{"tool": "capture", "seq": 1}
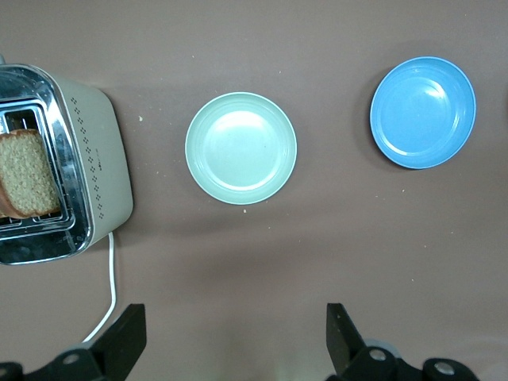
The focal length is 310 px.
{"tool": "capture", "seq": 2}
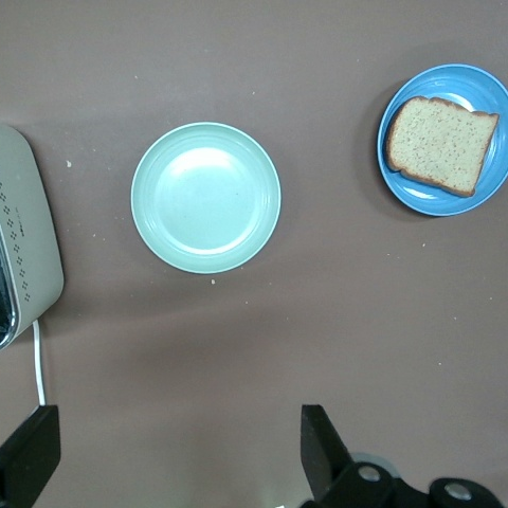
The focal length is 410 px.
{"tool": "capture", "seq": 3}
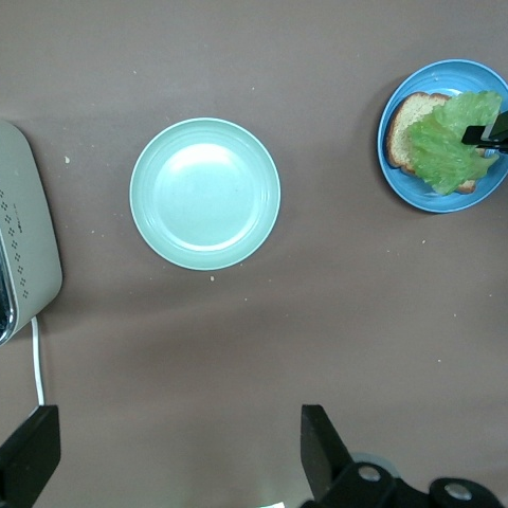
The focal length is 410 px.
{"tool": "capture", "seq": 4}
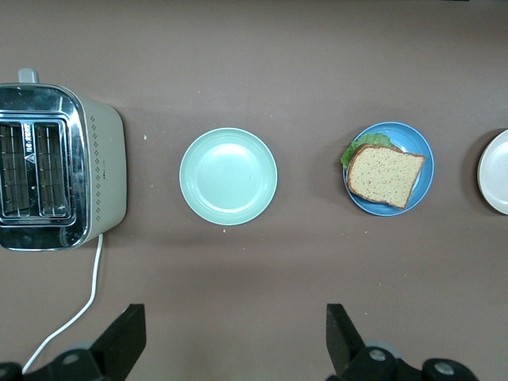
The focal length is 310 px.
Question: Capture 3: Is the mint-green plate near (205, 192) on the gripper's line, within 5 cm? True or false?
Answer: False

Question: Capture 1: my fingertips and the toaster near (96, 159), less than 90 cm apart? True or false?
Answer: True

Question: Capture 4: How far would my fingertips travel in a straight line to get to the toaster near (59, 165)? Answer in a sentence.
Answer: The fingertips are 45.0 cm from the toaster near (59, 165).

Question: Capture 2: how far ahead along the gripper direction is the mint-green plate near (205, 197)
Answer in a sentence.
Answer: That'd be 41.0 cm.

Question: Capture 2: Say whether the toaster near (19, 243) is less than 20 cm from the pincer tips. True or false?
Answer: False

